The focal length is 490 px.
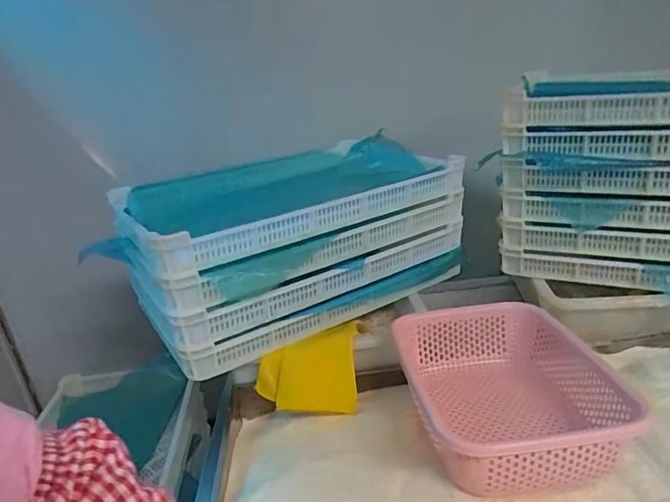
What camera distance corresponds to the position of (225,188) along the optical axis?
0.93 metres

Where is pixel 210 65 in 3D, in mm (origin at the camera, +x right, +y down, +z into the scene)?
(-203, -303, 807)

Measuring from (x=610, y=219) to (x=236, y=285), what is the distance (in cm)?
62.1

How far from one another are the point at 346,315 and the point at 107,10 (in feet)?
2.32

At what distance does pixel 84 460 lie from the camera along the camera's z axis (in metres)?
0.34

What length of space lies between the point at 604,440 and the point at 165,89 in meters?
0.95

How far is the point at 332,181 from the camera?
38.27 inches

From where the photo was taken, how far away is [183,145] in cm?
110.8

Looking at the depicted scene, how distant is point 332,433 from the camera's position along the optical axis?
745 mm

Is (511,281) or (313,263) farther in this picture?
(511,281)

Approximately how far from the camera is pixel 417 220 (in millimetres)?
876

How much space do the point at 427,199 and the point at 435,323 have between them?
22.1 cm

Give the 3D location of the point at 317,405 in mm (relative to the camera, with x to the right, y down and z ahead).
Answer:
(-25, 228, 729)

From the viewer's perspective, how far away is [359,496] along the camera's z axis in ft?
2.03

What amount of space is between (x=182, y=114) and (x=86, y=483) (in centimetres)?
83.5

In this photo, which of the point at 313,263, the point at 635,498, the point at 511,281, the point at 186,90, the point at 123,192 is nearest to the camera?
the point at 635,498

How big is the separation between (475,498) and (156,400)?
93.6 centimetres

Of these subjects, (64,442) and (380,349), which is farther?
(380,349)

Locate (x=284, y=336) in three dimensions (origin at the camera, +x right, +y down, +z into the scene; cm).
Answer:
(-8.1, 13.7, 79.1)

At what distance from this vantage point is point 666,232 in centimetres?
81.6

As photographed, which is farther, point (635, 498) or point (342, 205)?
point (342, 205)

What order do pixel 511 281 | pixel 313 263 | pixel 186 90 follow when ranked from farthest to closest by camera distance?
pixel 511 281, pixel 186 90, pixel 313 263

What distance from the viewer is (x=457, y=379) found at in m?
0.79
